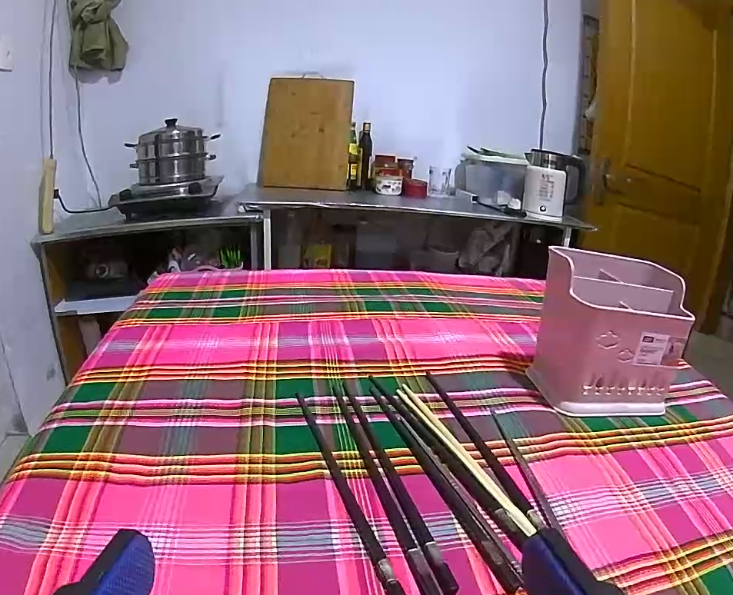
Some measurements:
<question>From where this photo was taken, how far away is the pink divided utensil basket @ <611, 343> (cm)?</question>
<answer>Approx. 39.5 cm.</answer>
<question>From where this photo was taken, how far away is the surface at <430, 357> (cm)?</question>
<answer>Approx. 50.3 cm.</answer>
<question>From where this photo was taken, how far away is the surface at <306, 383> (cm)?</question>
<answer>Approx. 43.8 cm.</answer>
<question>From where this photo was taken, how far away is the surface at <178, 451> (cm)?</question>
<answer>Approx. 32.7 cm.</answer>
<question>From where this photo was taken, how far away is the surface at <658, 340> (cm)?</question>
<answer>Approx. 40.0 cm.</answer>
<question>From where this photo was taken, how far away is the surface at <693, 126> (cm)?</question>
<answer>Approx. 158.3 cm.</answer>
